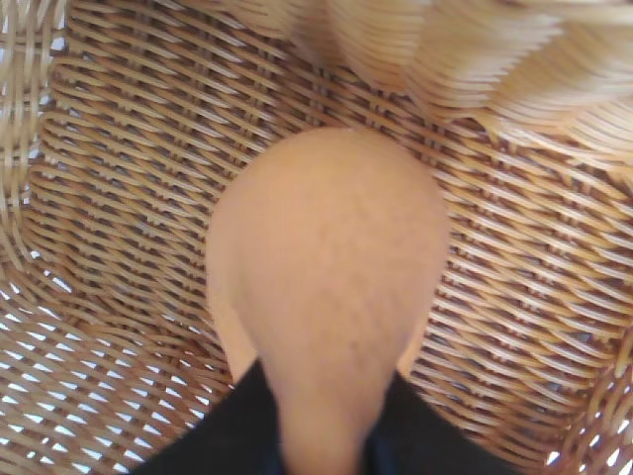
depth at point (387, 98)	0.164 meters.
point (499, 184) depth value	0.165 meters.
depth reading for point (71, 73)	0.185 meters.
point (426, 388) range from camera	0.187 meters.
